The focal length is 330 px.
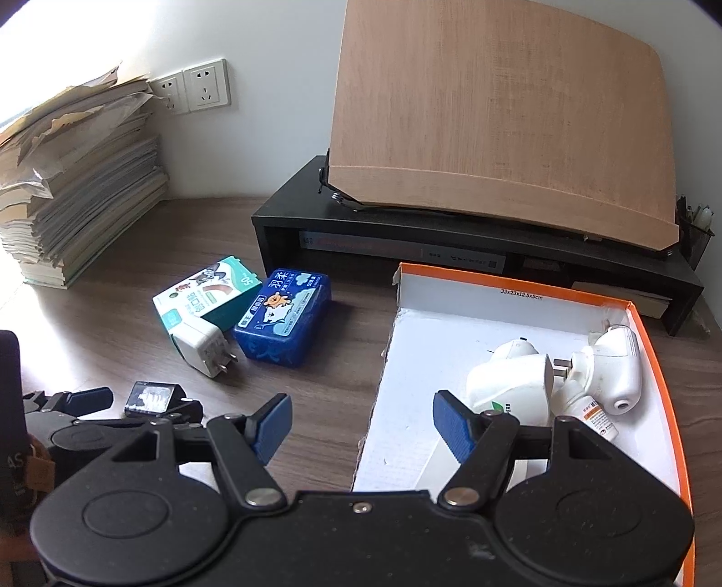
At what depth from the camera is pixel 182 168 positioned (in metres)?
0.547

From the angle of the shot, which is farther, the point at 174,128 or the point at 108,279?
the point at 174,128

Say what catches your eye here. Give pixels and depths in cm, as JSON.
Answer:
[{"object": "tilted wooden board", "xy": [497, 112], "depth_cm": 27.8}, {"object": "orange-rimmed white box", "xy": [646, 347], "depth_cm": 20.6}, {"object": "black monitor riser", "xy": [406, 226], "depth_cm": 28.7}, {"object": "black charger", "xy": [151, 398], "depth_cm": 22.0}]

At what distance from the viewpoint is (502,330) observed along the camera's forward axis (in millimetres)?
289

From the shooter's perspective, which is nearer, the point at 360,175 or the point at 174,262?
the point at 360,175

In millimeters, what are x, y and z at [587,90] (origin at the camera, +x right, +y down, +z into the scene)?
(237, -220, 250)

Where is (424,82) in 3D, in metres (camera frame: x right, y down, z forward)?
(0.062, -0.211, 0.286)

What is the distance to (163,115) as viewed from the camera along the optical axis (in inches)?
18.85

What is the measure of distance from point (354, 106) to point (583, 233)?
255 mm

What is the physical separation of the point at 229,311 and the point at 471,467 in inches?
10.87

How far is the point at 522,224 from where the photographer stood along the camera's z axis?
0.292 metres

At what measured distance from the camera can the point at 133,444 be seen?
6.5cm

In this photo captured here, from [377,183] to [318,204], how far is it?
6.6 centimetres

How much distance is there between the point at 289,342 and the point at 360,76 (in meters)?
0.269

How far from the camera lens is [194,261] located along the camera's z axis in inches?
15.85

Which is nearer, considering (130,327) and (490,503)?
(490,503)

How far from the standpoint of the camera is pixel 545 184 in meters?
0.282

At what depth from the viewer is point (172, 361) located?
27.6cm
